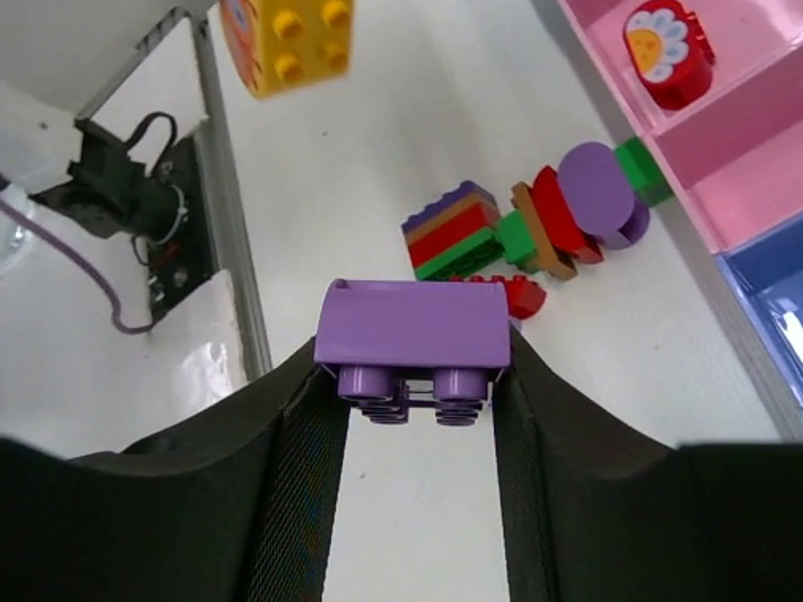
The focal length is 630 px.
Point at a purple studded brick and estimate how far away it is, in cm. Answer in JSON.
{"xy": [466, 188], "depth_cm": 43.1}
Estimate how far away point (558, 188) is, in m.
0.389
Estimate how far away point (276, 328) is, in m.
0.549
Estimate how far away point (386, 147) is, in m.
0.532
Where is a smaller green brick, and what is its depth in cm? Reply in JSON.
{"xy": [649, 182], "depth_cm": 35.8}
